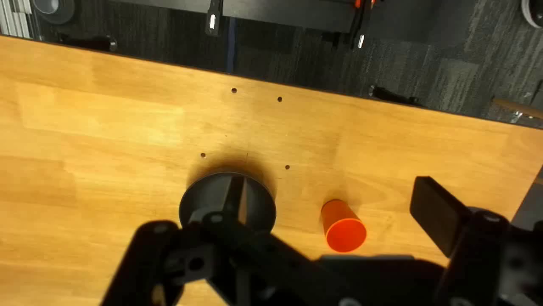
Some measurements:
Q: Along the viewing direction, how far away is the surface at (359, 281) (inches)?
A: Looks like 3.4 inches.
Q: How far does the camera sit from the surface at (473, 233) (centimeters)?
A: Roughly 9.9 centimeters.
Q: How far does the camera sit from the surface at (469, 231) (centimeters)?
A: Its depth is about 10.1 centimeters.
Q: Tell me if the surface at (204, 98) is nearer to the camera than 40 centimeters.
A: No
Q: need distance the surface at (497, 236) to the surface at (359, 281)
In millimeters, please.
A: Approximately 51 millimeters.
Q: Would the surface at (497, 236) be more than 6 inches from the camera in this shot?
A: No
